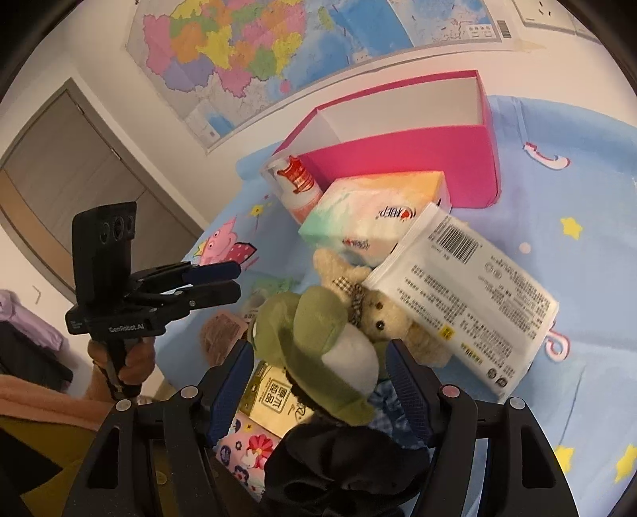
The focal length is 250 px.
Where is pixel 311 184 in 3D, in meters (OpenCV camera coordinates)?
(-0.010, -0.100, 0.244)

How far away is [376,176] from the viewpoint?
22.1 centimetres

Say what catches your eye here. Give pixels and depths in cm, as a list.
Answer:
- green plush frog (319, 338): 11.9 cm
- white wipes pack (470, 294): 12.8 cm
- beige teddy bear (382, 314): 16.1 cm

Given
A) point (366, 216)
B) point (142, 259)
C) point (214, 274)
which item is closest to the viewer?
point (366, 216)

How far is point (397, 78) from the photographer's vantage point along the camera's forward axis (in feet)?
0.89

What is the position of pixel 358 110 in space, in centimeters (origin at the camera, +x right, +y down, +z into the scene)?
(6.2, -27.8, 33.0)

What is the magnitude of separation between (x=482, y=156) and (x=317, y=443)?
9.35 inches

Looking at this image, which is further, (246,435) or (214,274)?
(214,274)

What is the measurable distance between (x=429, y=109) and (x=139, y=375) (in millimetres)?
494

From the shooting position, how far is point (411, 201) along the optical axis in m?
0.18

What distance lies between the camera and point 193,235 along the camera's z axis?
1.42 m

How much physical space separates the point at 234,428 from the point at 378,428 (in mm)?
118

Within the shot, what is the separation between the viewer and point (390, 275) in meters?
0.15

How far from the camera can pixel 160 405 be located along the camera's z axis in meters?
0.07

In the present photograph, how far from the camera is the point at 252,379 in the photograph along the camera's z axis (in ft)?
0.63

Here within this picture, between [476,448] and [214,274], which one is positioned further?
[214,274]

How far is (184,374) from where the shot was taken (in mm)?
282

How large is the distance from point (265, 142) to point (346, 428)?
0.66 meters
